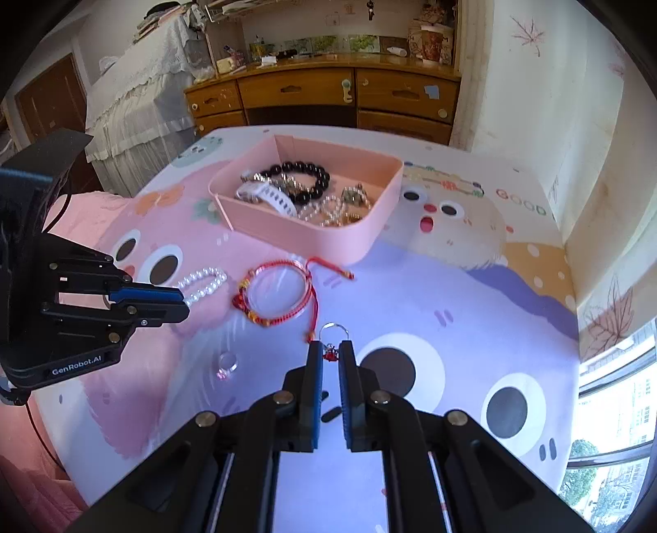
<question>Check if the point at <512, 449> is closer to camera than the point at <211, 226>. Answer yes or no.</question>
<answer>Yes</answer>
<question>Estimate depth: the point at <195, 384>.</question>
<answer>16.5 cm</answer>
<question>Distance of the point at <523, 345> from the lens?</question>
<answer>15.7 cm</answer>
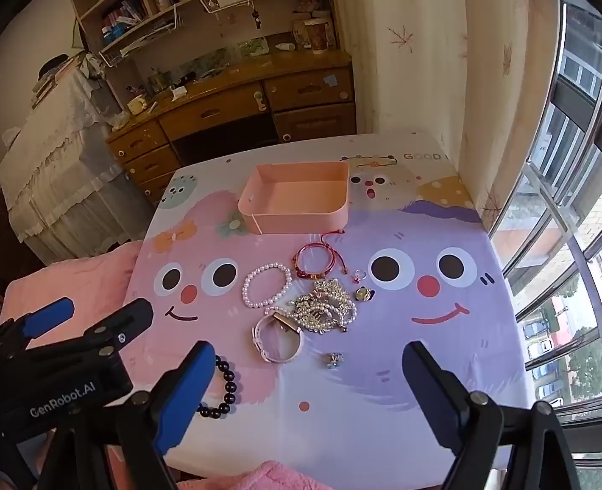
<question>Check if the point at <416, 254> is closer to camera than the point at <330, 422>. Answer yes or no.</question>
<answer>No</answer>
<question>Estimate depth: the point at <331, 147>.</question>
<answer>54.6 cm</answer>
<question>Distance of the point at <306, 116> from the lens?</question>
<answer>98.2 cm</answer>
